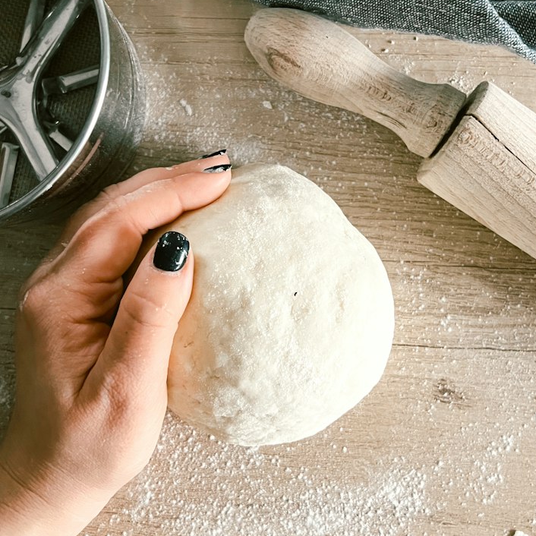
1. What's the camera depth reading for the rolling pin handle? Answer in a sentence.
In camera coordinates, the rolling pin handle has a depth of 0.392 m.
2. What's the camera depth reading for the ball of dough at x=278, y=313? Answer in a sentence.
In camera coordinates, the ball of dough at x=278, y=313 has a depth of 0.364 m.
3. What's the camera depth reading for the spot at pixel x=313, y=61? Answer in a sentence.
In camera coordinates, the spot at pixel x=313, y=61 has a depth of 0.391 m.
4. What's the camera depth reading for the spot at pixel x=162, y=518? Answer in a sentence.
In camera coordinates, the spot at pixel x=162, y=518 has a depth of 0.427 m.
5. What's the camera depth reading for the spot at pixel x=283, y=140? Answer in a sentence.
In camera coordinates, the spot at pixel x=283, y=140 has a depth of 0.435 m.
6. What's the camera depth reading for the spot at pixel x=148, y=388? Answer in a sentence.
In camera coordinates, the spot at pixel x=148, y=388 has a depth of 0.357 m.
